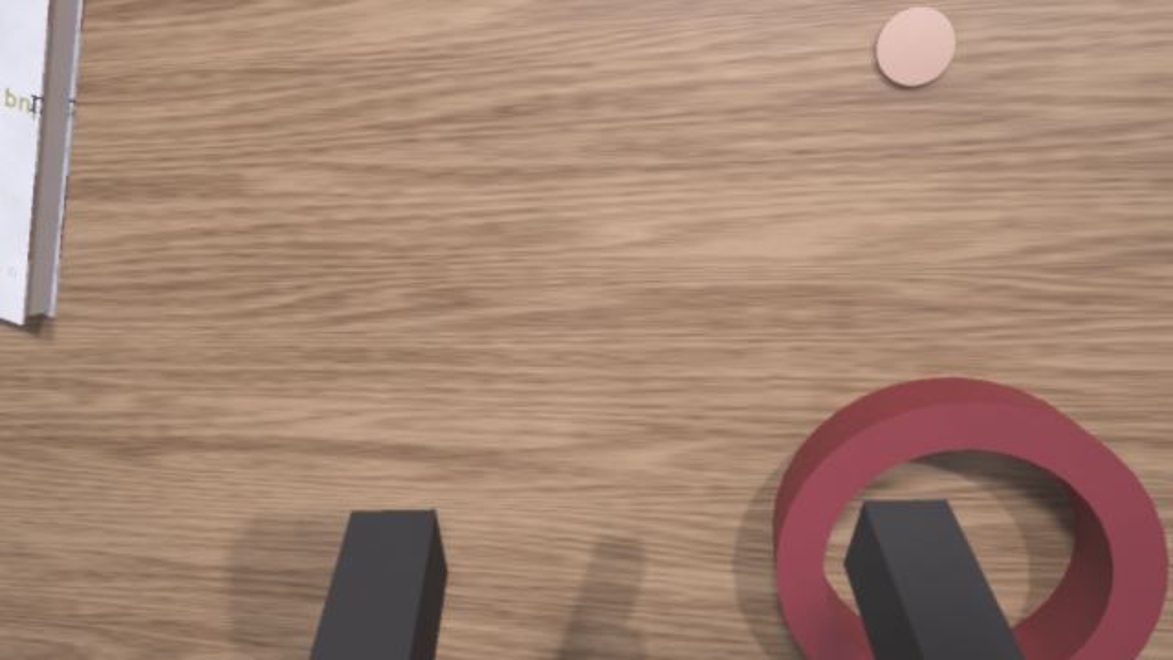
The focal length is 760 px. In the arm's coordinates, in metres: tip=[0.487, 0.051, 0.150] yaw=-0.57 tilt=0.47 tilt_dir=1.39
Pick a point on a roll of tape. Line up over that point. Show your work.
Roll of tape: pixel (985, 415)
Where the gripper would land: (687, 349)
Offset right in the picture ≈ 0.081 m
Offset up in the picture ≈ -0.010 m
Picture right, in the arm's axes = (cos(yaw), sin(yaw)) = (cos(-0.57), sin(-0.57)) = (0.842, -0.540)
Picture up, in the arm's axes = (-sin(yaw), cos(yaw)) = (0.540, 0.842)
Move = offset right × picture right + offset up × picture up = 0.081 × (0.842, -0.540) + (-0.010) × (0.540, 0.842) = (0.063, -0.052) m
Target = tip + move = (0.487, 0.051) + (0.063, -0.052) = (0.550, -0.001) m
Length of the move = √(0.063² + (-0.052)²) = 0.082 m
Lined up to begin with (within 0.02 m)? 0.082 ≥ 0.02, so no
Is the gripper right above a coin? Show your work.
Coin: pixel (915, 46)
Where the gripper would land: (687, 349)
Offset right in the picture ≈ 0.060 m
Offset up in the picture ≈ 0.087 m
Picture right, in the arm's axes = (cos(yaw), sin(yaw)) = (cos(-0.57), sin(-0.57)) = (0.842, -0.540)
Picture up, in the arm's axes = (-sin(yaw), cos(yaw)) = (0.540, 0.842)
Move = offset right × picture right + offset up × picture up = 0.060 × (0.842, -0.540) + 0.087 × (0.540, 0.842) = (0.098, 0.041) m
Target = tip + move = (0.487, 0.051) + (0.098, 0.041) = (0.585, 0.092) m
Length of the move = √(0.098² + 0.041²) = 0.106 m
Lined up (within 0.02 m)? 0.106 ≥ 0.02, so no
